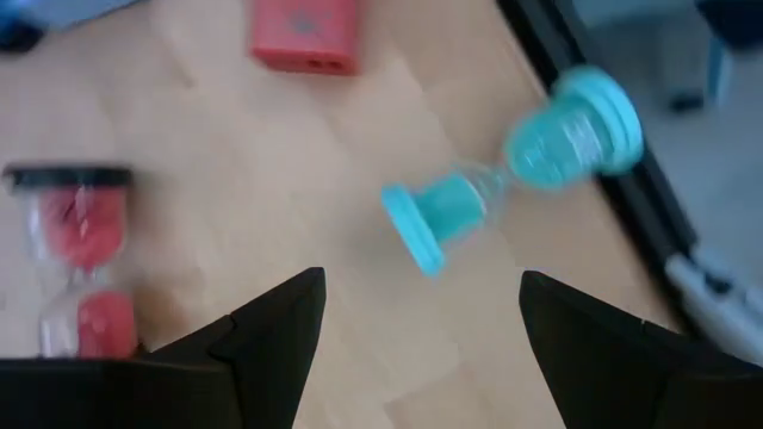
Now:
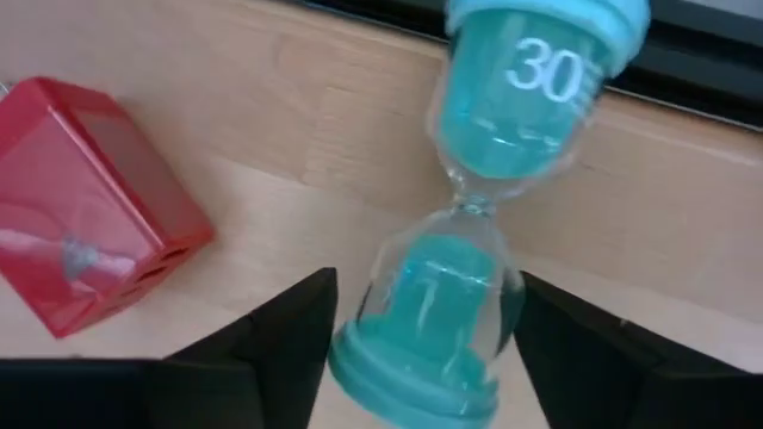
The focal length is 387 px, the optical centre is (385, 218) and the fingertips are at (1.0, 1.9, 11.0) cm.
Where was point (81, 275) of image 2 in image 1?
[292, 33]
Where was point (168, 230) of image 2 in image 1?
[349, 51]
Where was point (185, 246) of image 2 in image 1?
[344, 65]
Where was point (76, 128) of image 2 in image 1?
out of view
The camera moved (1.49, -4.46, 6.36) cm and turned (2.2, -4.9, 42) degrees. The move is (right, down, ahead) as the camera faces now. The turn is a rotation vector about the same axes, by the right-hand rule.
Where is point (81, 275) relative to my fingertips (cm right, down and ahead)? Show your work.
In image 1: (292, 33)
Lens distortion: small
Without the rotation = (292, 33) rotated by (-2.2, 4.9, -42) degrees = (235, 148)
Disparity in x = 235 − 81 = 154 px
Pixels from centre = 235 − 385 = -150 px
Depth = (focal length × move right − pixels from centre × move ahead) / disparity = (387 × 1.49 − (-150) × 6.36) / 154 = (576.63 − (-954)) / 154 = 1530.63 / 154 = 9.9 cm
Right of the camera = (x − centre x) × depth / focal length = (81 − 385) × 9.9 / 387 = -7.8 cm
Down from the camera = (y − centre y) × depth / focal length = (275 − 218) × 9.9 / 387 = 1.5 cm
Offset = (right, down, depth) − fingertips = (-7.8, 1.5, 9.9) − (1.0, 1.9, 11.0) = (-8.8, -0.4, -1.1) cm
Would the fingertips close on that exact spot? no
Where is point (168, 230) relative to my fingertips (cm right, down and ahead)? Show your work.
In image 1: (349, 51)
Lens distortion: small
Without the rotation = (349, 51) rotated by (-2.2, 4.9, -42) degrees = (285, 123)
Disparity in x = 285 − 168 = 117 px
Pixels from centre = 285 − 385 = -100 px
Depth = (focal length × move right − pixels from centre × move ahead) / disparity = (387 × 1.49 − (-100) × 6.36) / 117 = (576.63 − (-636)) / 117 = 1212.63 / 117 = 10.4 cm
Right of the camera = (x − centre x) × depth / focal length = (168 − 385) × 10.4 / 387 = -5.8 cm
Down from the camera = (y − centre y) × depth / focal length = (230 − 218) × 10.4 / 387 = 0.3 cm
Offset = (right, down, depth) − fingertips = (-5.8, 0.3, 10.4) − (1.0, 1.9, 11.0) = (-6.8, -1.6, -0.6) cm
Would the fingertips close on that exact spot? no
